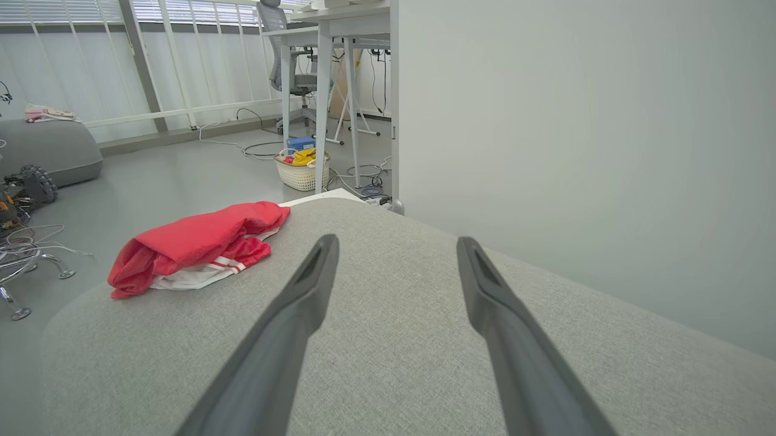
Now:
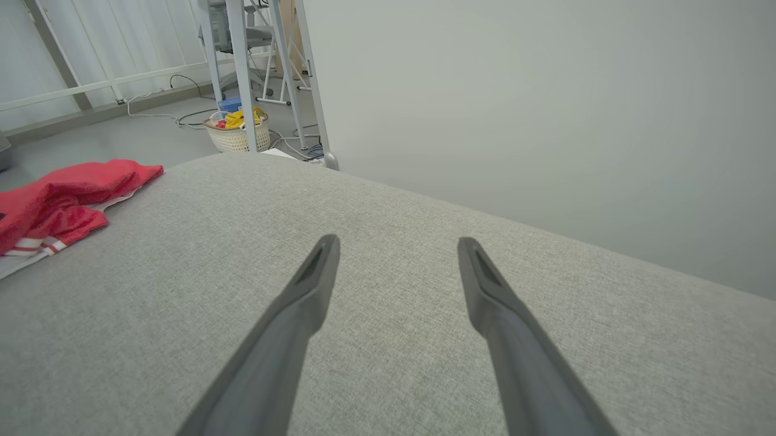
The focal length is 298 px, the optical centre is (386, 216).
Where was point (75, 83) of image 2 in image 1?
[158, 109]
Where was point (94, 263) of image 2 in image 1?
[276, 283]
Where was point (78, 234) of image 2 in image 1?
[254, 259]
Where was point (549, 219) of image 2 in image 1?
[602, 281]
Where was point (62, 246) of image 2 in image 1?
[243, 267]
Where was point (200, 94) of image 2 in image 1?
[262, 127]
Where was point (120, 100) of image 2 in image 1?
[193, 127]
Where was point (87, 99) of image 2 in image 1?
[165, 122]
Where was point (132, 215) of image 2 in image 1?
[286, 247]
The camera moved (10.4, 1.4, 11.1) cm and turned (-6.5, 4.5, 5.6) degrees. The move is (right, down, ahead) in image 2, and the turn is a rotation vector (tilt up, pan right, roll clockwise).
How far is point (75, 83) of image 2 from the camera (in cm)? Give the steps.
In image 1: (158, 109)
Lens distortion: too large to triangulate
Estimated depth ≈ 209.5 cm
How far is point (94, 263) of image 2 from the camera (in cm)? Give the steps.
In image 1: (276, 283)
Lens distortion: too large to triangulate
Estimated depth ≈ 26.0 cm
